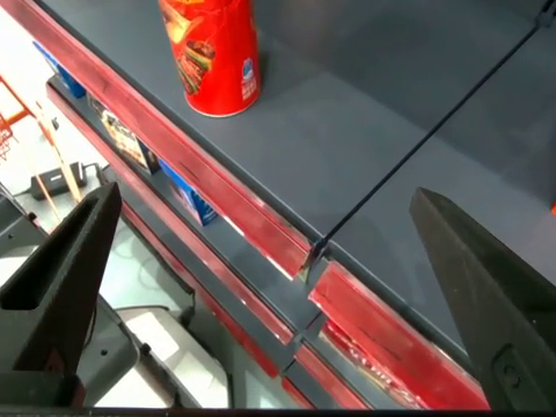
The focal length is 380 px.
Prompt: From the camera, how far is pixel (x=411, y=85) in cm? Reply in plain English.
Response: Looks like 32.1 centimeters.

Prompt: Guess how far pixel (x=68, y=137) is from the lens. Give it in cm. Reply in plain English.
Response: About 161.1 centimeters.

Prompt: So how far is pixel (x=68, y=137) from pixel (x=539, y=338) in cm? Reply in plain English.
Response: About 185.3 centimeters, straight-line.

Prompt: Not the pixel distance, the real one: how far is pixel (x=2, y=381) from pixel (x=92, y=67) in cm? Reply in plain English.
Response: It's about 36.9 centimeters.

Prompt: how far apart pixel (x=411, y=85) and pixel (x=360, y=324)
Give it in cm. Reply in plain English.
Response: They're about 19.7 centimeters apart.

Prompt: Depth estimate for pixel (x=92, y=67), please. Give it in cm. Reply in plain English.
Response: Close to 35.8 centimeters.

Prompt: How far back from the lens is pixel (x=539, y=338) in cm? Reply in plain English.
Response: Approximately 7.5 centimeters.

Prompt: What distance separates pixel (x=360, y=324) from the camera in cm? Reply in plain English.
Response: The camera is 25.5 centimeters from pixel (x=360, y=324).

